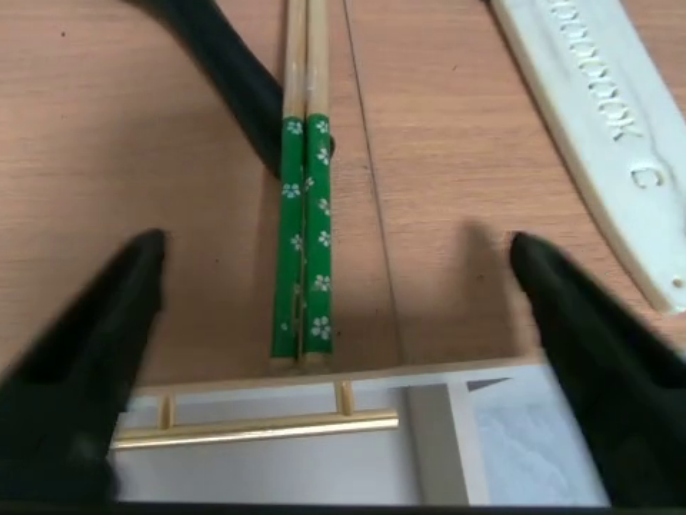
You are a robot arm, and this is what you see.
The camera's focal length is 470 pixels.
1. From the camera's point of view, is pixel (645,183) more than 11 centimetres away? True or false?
true
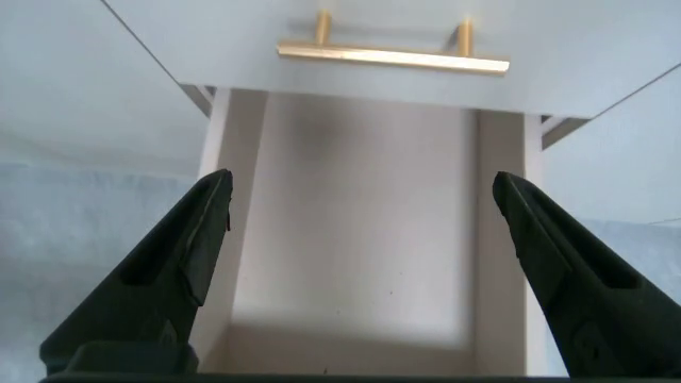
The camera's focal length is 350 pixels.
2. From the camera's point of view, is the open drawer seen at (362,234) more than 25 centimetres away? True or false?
true
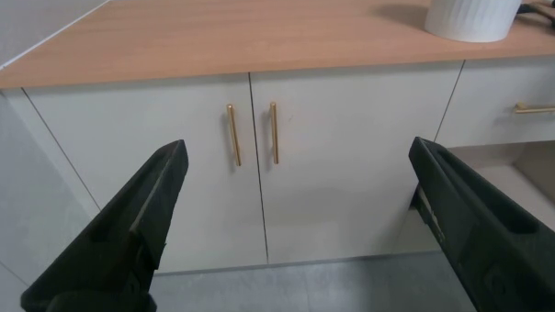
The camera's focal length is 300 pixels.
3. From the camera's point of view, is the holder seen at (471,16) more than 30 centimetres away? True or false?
true
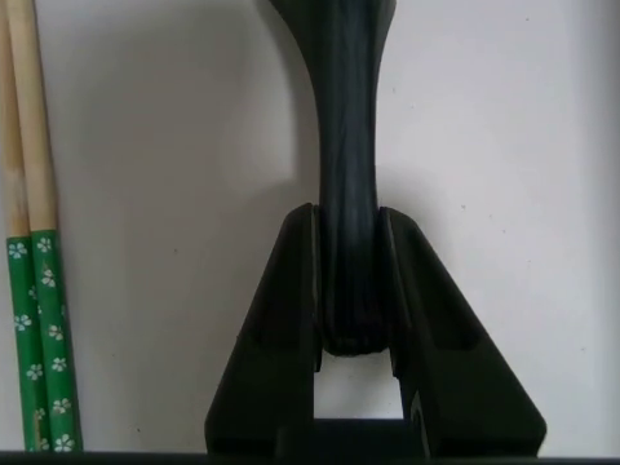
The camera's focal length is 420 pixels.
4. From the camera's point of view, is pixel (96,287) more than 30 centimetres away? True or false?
false
